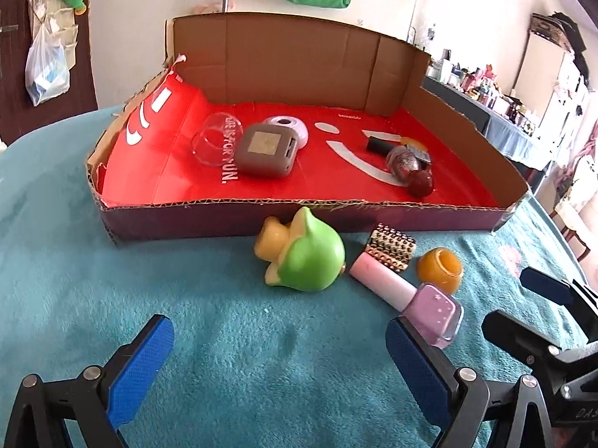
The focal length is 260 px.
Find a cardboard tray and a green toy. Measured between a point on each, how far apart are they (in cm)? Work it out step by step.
Cardboard tray: at (242, 57), depth ≈ 27.5 cm
Green toy: at (304, 252), depth ≈ 12.5 cm
Offset across the image ≈ 25.9 cm
Depth offset = 27.5 - 12.5 = 15.0 cm
Straight-line distance = sqrt(offset across the image^2 + depth offset^2) = sqrt(25.9^2 + 15.0^2) = 29.9 cm
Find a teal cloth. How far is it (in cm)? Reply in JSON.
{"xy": [279, 401], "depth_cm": 10.5}
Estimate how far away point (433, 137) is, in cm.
28.9
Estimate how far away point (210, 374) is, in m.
0.110
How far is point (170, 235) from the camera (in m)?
0.154
